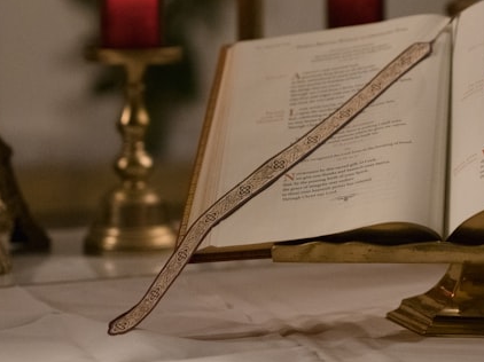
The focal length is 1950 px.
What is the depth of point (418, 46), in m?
1.660
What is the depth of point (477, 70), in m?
1.604
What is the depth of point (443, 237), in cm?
155.1
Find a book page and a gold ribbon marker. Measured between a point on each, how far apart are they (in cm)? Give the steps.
Book page: at (353, 155), depth ≈ 161.9 cm
Gold ribbon marker: at (265, 181), depth ≈ 161.6 cm
Difference across the image ≈ 7.7 cm
Depth difference = 161.9 - 161.6 = 0.3 cm
Distance = √(difference across the image² + depth difference²) = √(7.7² + 0.3²) = 7.7 cm
